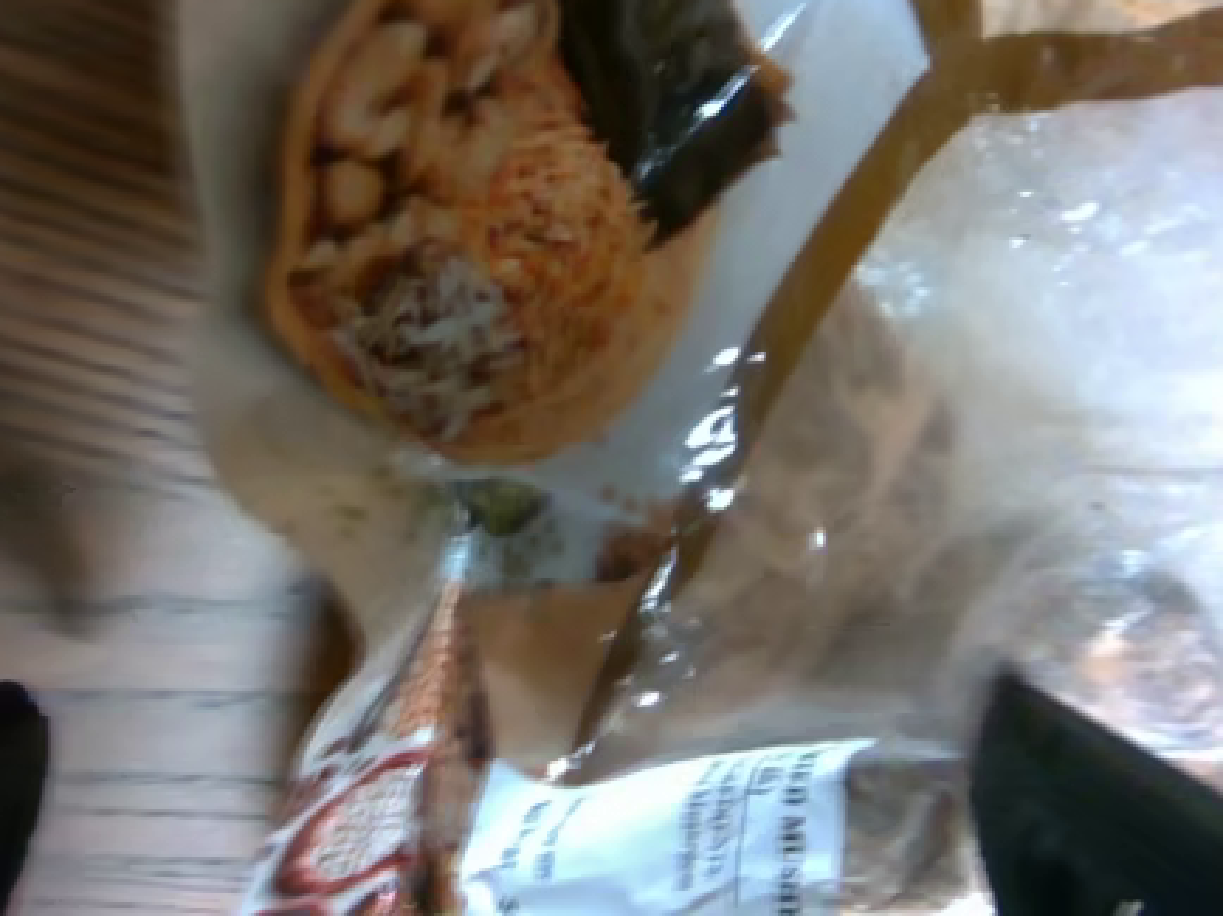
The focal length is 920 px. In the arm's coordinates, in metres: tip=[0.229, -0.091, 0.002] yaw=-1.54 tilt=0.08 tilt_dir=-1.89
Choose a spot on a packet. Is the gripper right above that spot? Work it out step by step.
Packet: at (962, 435)
Where the gripper would land: (484, 735)
Offset right in the image ~ 0.050 m
Offset up in the image ~ 0.028 m
Image right, in the arm's axes = (cos(yaw), sin(yaw)) = (cos(-1.54), sin(-1.54)) = (0.031, -1.000)
Image up, in the arm's axes = (-sin(yaw), cos(yaw)) = (1.000, 0.031)
Move = offset right * image right + offset up * image up = 0.050 * (0.031, -1.000) + 0.028 * (1.000, 0.031) = (0.030, -0.049) m
Target = tip + move = (0.229, -0.091) + (0.030, -0.049) = (0.259, -0.140) m
Length of the move = sqrt(0.030**2 + (-0.049)**2) = 0.057 m
Lined up (within 0.02 m)? 0.057 >= 0.02, so no
